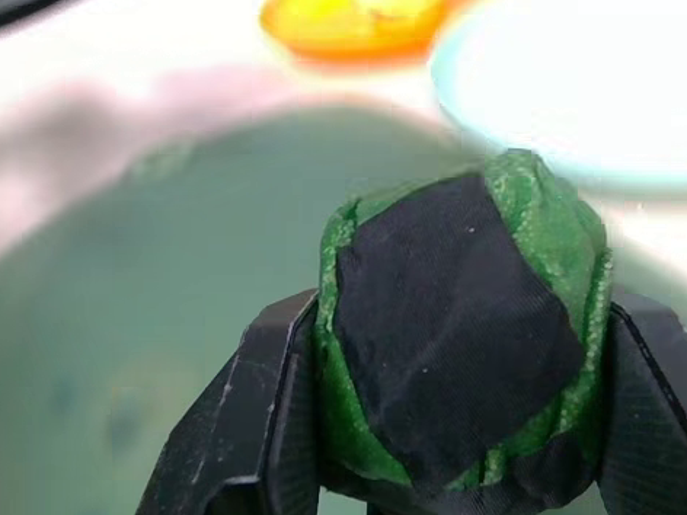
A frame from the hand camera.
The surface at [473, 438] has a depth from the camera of 2.7 inches.
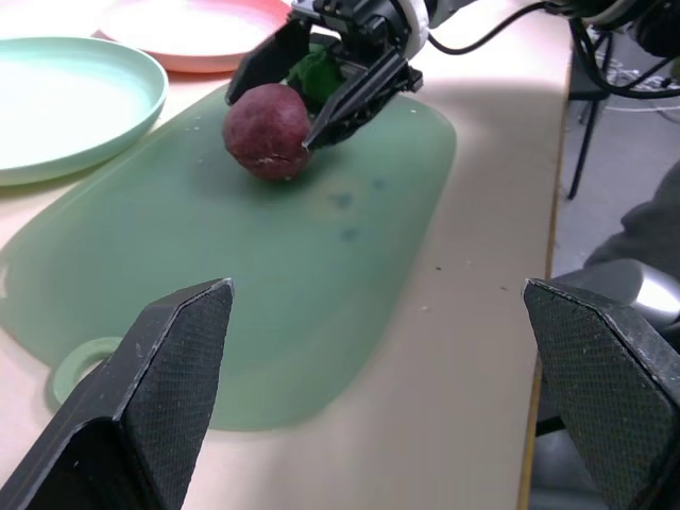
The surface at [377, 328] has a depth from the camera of 8.1 inches.
